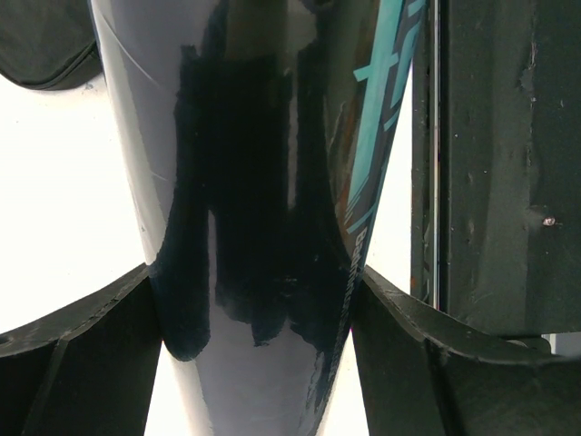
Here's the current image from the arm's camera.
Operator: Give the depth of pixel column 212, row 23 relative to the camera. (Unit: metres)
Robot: 0.061
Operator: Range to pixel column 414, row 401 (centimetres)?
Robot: 8.1
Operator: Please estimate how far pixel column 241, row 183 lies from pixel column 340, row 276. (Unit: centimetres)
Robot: 4.4
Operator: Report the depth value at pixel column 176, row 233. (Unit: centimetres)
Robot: 8.7
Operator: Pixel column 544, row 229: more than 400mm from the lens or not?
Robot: no
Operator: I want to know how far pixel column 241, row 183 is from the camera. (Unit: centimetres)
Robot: 7.7
